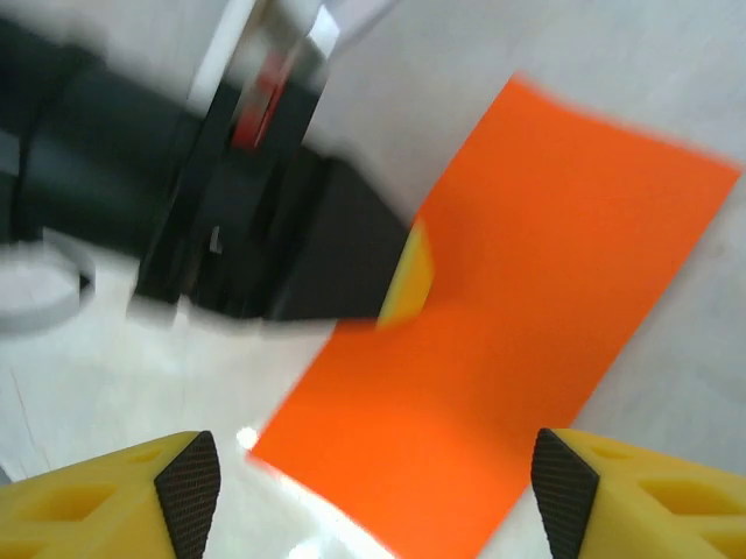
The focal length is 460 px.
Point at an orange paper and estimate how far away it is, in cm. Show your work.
Position in the image: (563, 216)
Opposite edges: (354, 519), (624, 130)
Apparent size = √((624 − 354)² + (519 − 130)²) = 474 px
Physical size ≈ 19.5 cm
Depth = focal length × physical size / apparent size = 460 × 19.5 / 474 = 18.9 cm
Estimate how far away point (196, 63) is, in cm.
29.1
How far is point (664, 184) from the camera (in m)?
0.181
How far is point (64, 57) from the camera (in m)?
0.114
